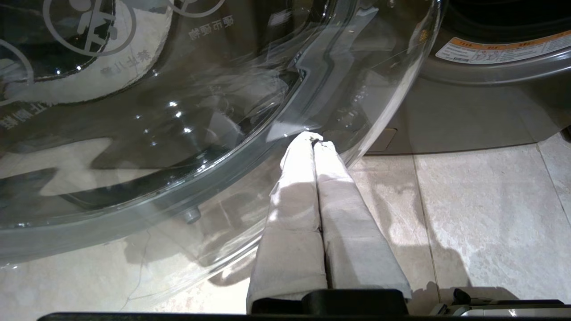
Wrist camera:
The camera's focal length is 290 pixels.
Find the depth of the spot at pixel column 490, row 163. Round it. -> 30 in
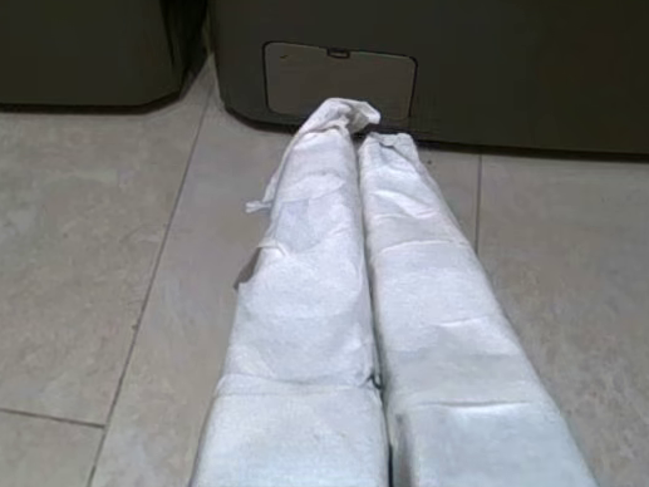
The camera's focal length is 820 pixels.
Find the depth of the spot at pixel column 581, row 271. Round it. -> 34 in
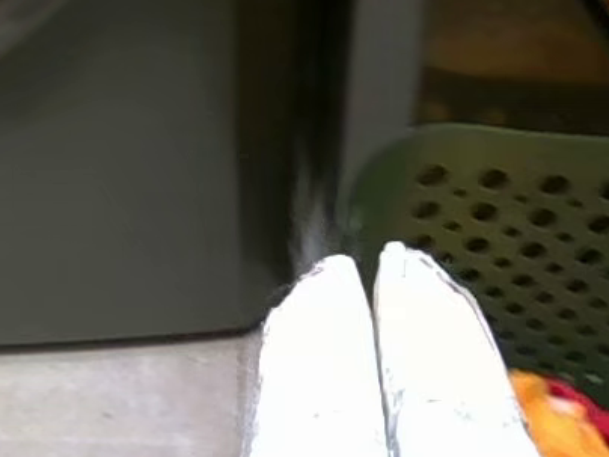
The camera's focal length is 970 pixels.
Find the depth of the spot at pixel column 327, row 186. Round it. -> 30 in
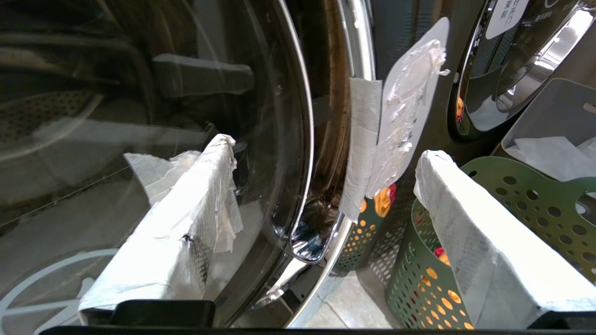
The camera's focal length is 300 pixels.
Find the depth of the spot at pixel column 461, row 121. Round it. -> 19 in
